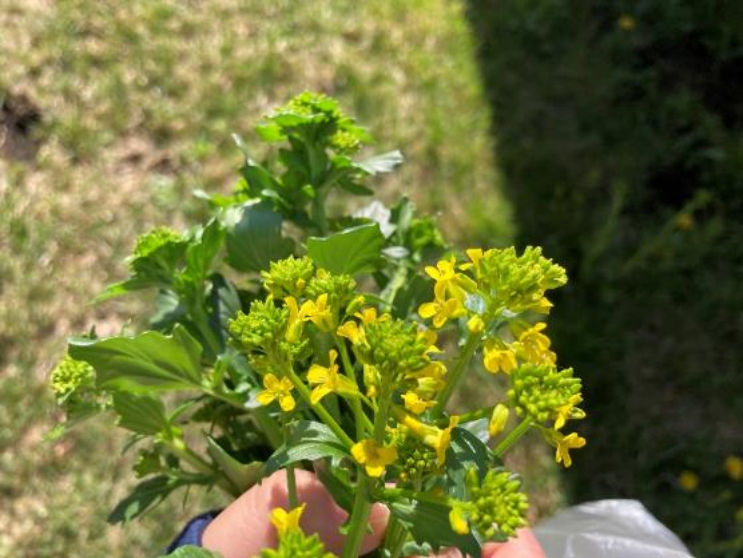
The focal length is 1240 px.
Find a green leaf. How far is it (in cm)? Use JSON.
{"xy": [143, 360], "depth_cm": 37.3}
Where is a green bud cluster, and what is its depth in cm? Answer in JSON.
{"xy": [316, 123], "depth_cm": 39.3}
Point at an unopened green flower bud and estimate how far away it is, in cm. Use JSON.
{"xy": [517, 277], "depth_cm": 32.3}
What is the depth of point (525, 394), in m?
0.326
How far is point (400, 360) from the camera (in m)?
0.311
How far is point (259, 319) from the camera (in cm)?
32.8
